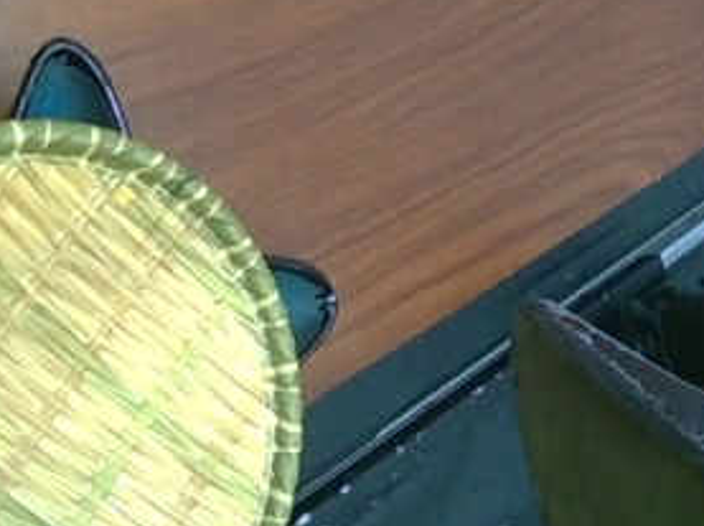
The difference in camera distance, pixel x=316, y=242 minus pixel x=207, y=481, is 8.9 cm.
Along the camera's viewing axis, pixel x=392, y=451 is 43.1 cm out.
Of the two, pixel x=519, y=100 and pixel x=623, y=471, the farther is pixel x=519, y=100.
